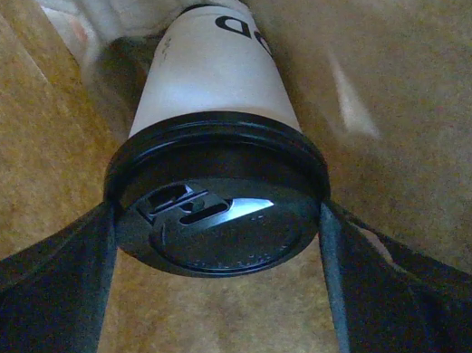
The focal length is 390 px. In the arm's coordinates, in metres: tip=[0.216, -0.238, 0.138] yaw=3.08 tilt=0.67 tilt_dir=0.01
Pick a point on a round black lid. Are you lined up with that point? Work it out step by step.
Round black lid: pixel (216, 176)
Spot straight below the gripper: (219, 192)
Error right in the image: about 0.008 m
Error up in the image: about 0.034 m
Image right, in the arm's axes = (cos(yaw), sin(yaw)) = (cos(3.08), sin(3.08)) = (-0.998, 0.062)
Image up, in the arm's axes = (-sin(yaw), cos(yaw)) = (-0.062, -0.998)
Move = error right * image right + error up * image up = 0.008 * (-0.998, 0.062) + 0.034 * (-0.062, -0.998) = (-0.010, -0.033) m
Goal = tip + move = (0.216, -0.238) + (-0.010, -0.033) = (0.206, -0.271) m
Distance to move = sqrt((-0.010)^2 + (-0.033)^2) = 0.034 m
Lined up (within 0.02 m)? 0.034 >= 0.02, so no
